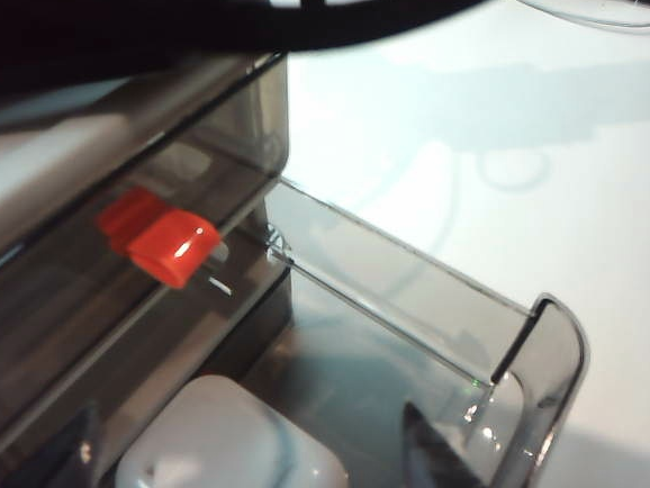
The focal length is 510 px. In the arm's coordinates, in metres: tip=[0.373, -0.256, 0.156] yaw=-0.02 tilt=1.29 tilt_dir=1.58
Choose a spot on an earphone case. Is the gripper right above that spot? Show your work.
Earphone case: pixel (228, 449)
Where the gripper would land: below the picture
Offset right in the picture ≈ -0.014 m
Offset up in the picture ≈ 0.014 m
Picture right, in the arm's axes = (cos(yaw), sin(yaw)) = (cos(-0.02), sin(-0.02)) = (1.000, -0.020)
Picture up, in the arm's axes = (-sin(yaw), cos(yaw)) = (0.020, 1.000)
Move = offset right × picture right + offset up × picture up = -0.014 × (1.000, -0.020) + 0.014 × (0.020, 1.000) = (-0.014, 0.014) m
New position = tip + move = (0.373, -0.256) + (-0.014, 0.014) = (0.359, -0.242) m
Distance to move = √((-0.014)² + 0.014²) = 0.01980 m
Lined up (within 0.02 m)? 0.01980 < 0.02, so yes
